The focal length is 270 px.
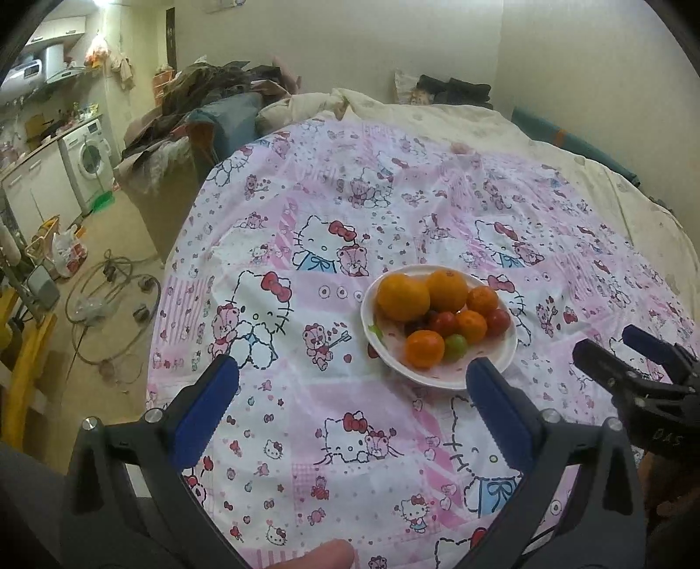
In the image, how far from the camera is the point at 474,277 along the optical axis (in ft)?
1.184

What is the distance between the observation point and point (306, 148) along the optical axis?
1.963 feet

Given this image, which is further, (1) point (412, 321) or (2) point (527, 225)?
(2) point (527, 225)

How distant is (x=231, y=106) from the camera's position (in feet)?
1.466

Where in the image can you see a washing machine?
(90, 158)

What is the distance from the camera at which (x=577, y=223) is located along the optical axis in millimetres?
528

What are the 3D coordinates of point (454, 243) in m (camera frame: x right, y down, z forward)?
(0.176, -0.064, 0.436)

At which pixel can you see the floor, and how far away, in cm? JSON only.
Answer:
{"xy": [125, 330], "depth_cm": 79.8}

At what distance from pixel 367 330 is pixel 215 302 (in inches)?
7.29

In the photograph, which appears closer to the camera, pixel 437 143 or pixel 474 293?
pixel 474 293

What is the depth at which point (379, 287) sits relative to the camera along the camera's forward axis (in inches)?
12.44

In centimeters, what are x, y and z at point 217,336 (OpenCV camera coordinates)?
(-14.9, 6.1, 26.8)

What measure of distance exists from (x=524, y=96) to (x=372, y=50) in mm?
970

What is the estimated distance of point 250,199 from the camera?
1.450 ft

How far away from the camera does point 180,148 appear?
0.563m

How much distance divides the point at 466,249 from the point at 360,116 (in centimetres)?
68.1

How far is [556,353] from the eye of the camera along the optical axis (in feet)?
0.938

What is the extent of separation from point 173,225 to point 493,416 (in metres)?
0.928

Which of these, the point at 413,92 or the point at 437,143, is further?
the point at 413,92
